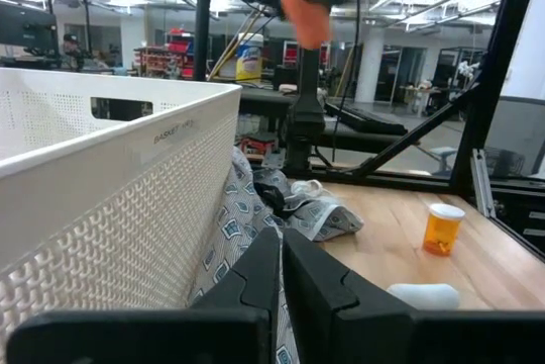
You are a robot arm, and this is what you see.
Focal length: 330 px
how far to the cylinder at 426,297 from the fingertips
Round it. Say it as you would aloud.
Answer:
thirty-one centimetres
